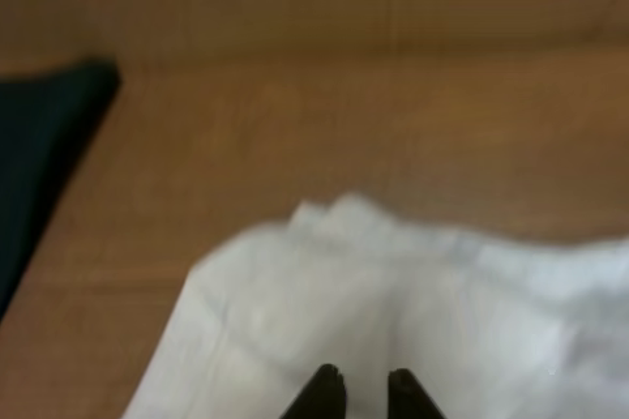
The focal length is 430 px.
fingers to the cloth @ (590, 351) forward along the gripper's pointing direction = 96 mm
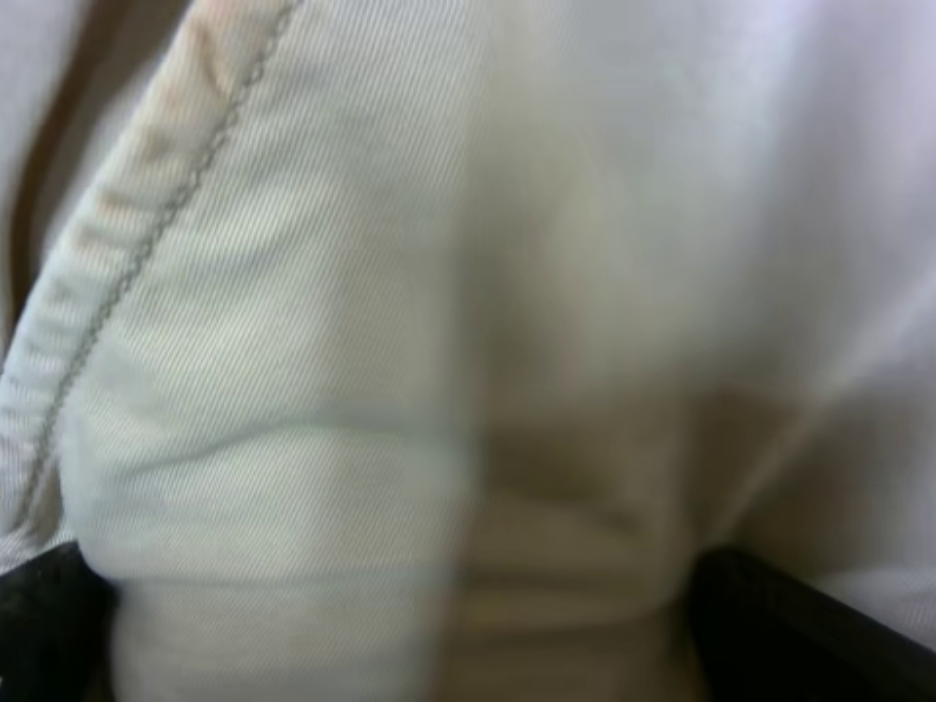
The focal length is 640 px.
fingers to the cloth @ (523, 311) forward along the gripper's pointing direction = 12 mm
